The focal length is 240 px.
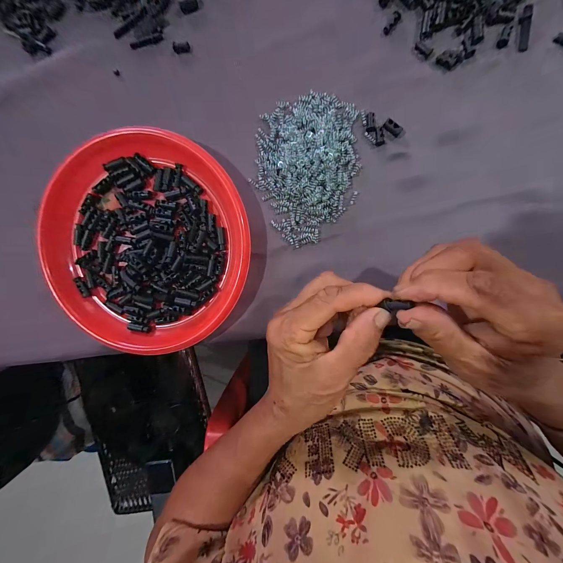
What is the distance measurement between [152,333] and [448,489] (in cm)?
29.7

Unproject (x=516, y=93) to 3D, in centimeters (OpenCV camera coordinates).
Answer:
(21.8, -17.5, 22.6)

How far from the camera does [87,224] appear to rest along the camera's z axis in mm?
274

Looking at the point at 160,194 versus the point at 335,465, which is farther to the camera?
the point at 160,194

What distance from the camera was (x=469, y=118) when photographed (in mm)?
234

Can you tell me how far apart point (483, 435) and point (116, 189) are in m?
0.427

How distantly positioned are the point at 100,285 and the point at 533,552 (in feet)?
1.347

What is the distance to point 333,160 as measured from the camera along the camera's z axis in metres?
0.243

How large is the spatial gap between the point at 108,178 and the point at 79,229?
6.7cm

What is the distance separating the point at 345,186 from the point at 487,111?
147 millimetres

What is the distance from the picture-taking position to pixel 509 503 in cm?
15.7

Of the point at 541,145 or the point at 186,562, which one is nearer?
the point at 186,562

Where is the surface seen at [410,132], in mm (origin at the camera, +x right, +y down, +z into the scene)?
(127, -147, 240)

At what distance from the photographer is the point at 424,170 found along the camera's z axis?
0.793 feet

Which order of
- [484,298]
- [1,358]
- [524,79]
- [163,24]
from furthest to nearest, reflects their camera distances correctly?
[1,358]
[163,24]
[524,79]
[484,298]

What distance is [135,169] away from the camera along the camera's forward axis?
0.263 m

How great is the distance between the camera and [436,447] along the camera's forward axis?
0.652 feet

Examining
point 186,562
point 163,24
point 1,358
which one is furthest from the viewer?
point 1,358

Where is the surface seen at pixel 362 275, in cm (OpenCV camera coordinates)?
(8.6, -0.6, 26.0)

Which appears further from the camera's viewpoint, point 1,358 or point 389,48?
point 1,358

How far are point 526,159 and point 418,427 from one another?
0.880 feet

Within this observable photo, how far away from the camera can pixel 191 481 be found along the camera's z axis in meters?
0.243

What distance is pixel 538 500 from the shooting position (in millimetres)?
158
